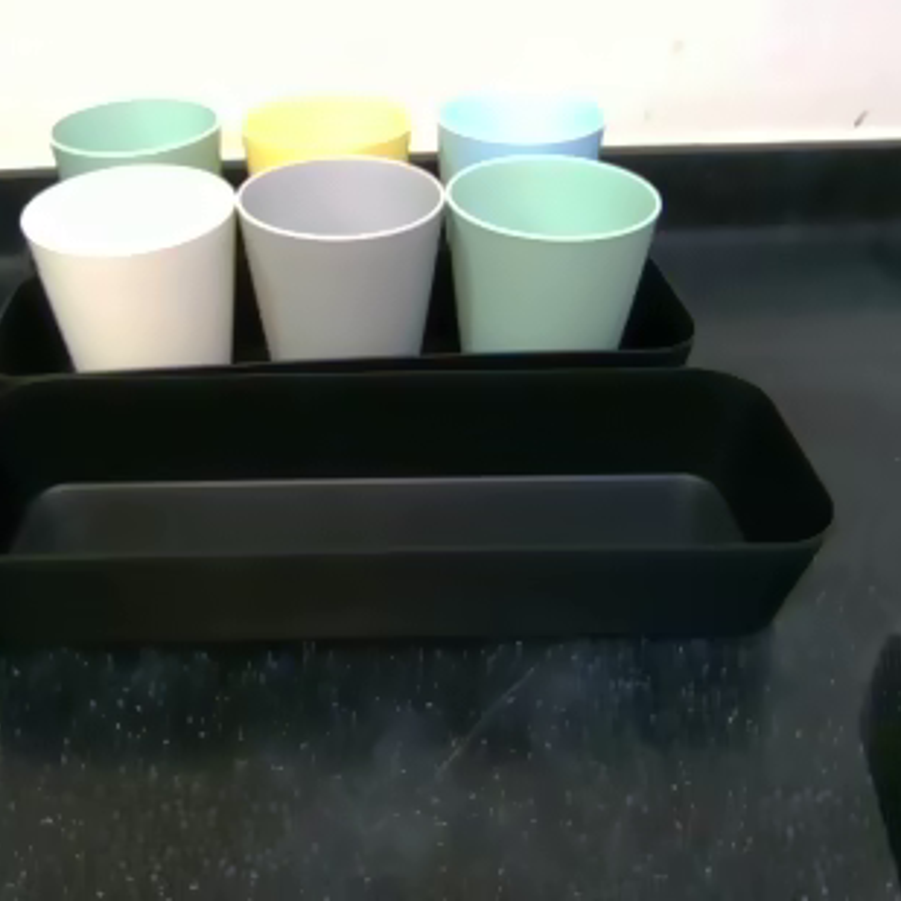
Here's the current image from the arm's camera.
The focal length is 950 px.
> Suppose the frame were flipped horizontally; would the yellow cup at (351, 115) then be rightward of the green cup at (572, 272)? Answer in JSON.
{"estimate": "yes"}
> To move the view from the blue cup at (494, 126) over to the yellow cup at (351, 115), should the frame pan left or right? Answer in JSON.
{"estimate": "left"}
